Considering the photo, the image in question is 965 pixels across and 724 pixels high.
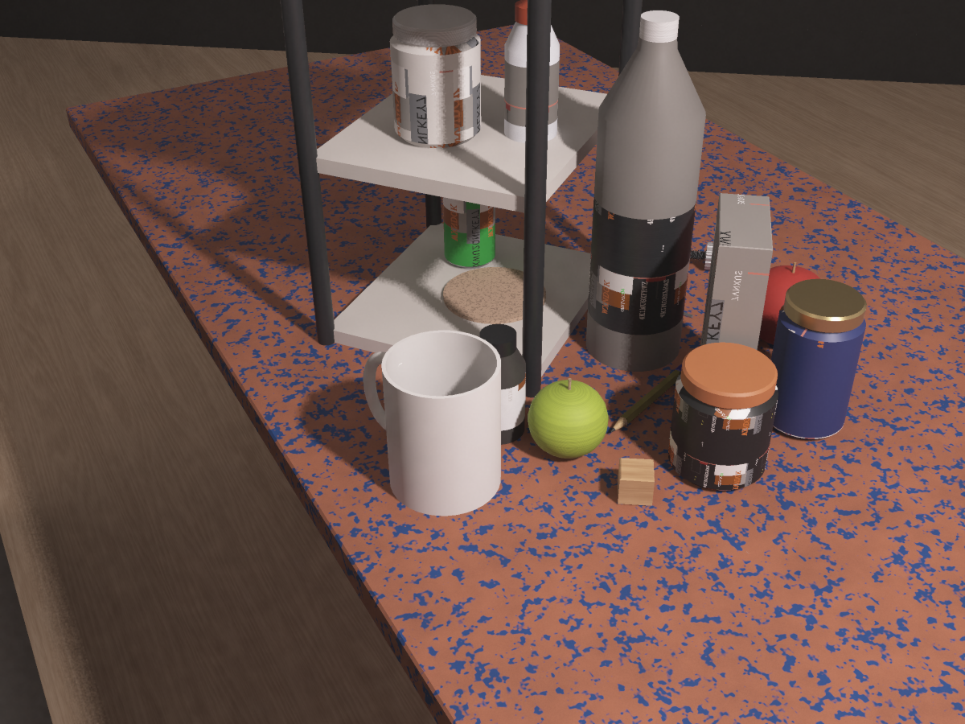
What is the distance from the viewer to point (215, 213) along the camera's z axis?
1282mm

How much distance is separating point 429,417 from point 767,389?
254mm

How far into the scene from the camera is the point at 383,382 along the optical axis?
0.827m

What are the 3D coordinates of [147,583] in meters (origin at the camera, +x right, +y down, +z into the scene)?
(-0.512, 0.339, 1.703)

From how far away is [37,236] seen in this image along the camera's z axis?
2627 mm

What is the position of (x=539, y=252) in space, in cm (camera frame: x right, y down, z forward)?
(4.7, -8.9, 90.4)

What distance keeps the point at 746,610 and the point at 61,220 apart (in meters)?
2.315

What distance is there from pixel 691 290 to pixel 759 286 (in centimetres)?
27.8

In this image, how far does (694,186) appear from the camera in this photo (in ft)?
3.063

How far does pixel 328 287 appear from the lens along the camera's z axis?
1.025m

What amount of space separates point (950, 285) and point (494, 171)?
0.519 meters

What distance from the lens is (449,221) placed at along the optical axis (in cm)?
112.0

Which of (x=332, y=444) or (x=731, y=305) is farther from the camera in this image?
(x=332, y=444)

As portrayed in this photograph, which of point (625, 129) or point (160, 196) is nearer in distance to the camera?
point (625, 129)

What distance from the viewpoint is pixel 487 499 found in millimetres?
873

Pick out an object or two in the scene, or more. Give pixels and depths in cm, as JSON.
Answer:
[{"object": "jar", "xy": [817, 356], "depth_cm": 88.0}, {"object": "mug", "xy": [440, 429], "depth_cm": 81.3}]

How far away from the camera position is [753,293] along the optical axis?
0.862m

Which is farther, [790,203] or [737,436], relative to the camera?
[790,203]
